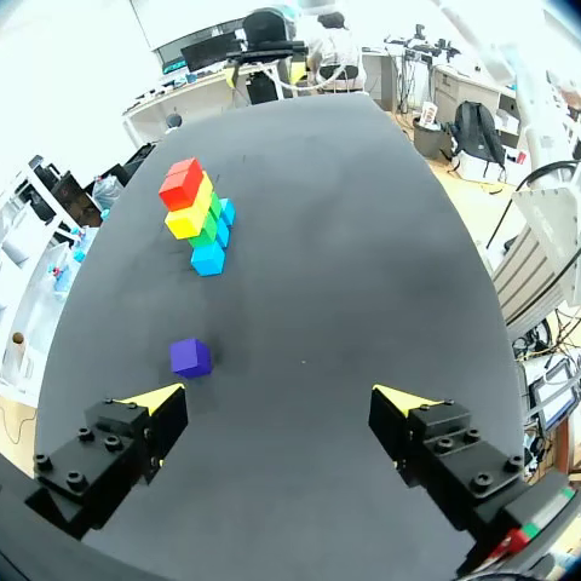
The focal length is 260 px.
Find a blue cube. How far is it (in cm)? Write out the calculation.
Location: (207, 259)
Endpoints: (203, 246), (213, 274)
Apparent span = √((213 - 203)² + (274 - 246)²) = 30 px
Real span ≈ 3.6 cm
Depth = focal length × real span / apparent span = 260 × 3.6 / 30 = 31.2 cm
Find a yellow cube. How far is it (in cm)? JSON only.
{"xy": [185, 223], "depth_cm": 25.3}
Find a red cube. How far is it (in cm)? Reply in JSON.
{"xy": [180, 187], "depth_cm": 22.9}
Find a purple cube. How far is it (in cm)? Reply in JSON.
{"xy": [190, 356], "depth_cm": 23.0}
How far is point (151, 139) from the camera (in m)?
2.457
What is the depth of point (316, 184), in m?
0.366
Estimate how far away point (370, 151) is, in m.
0.394
